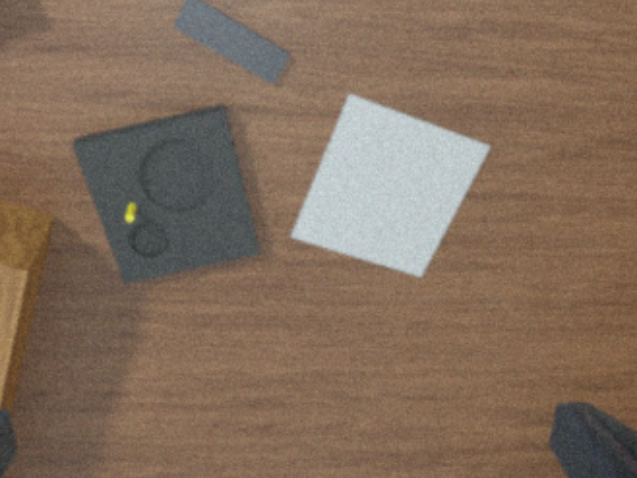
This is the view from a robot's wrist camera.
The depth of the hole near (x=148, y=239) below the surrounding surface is 0.6 centimetres.
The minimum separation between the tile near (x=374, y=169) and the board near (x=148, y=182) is 2.4 centimetres.
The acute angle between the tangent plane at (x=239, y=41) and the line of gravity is 90°.
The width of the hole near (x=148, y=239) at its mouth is 2.7 centimetres.
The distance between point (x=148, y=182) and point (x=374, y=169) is 15.2 centimetres.
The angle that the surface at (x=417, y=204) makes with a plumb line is 90°.
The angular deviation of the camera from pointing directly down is 27°.
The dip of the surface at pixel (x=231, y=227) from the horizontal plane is 0°.
